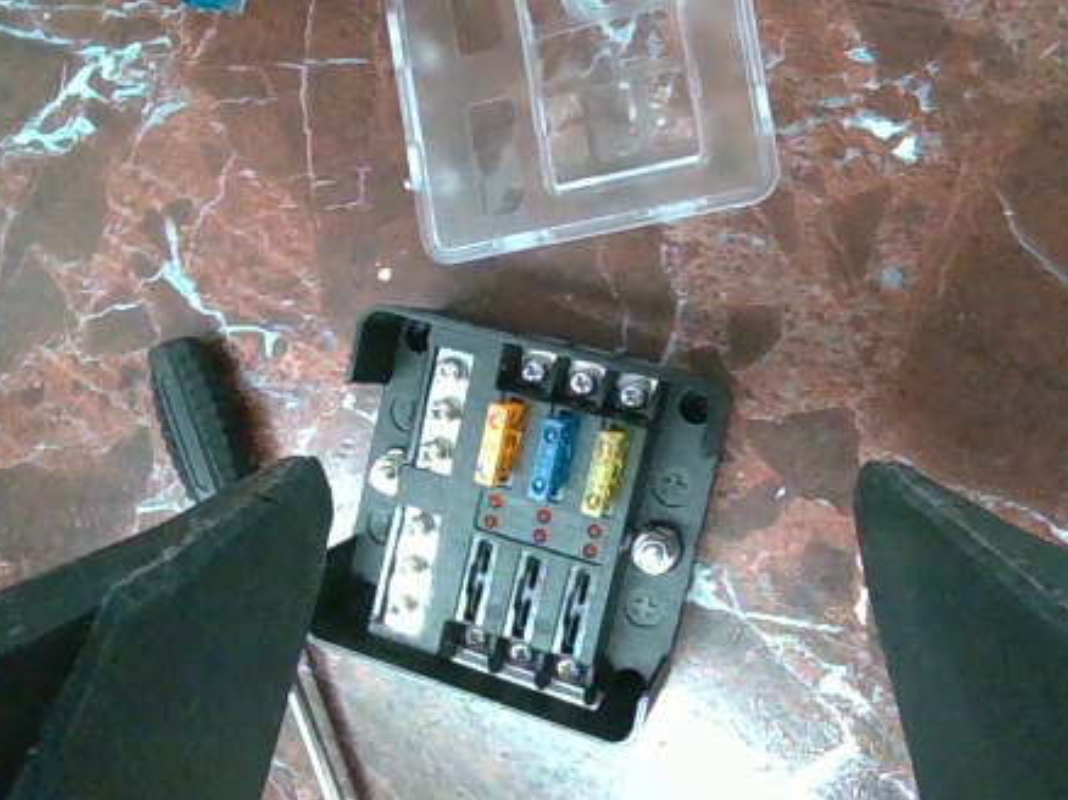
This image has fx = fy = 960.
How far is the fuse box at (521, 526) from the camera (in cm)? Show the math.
Real span ≈ 8.5 cm
Edges: (364, 491), (690, 565)
Span in pixels = √((690 - 364)² + (565 - 491)²) = 334 px
Distance from the camera = focal length × real span / span in pixels = 960 × 8.5 / 334 = 24.4 cm
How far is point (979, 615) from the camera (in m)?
0.101
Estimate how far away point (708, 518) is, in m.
0.237
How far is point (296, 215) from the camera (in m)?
0.266
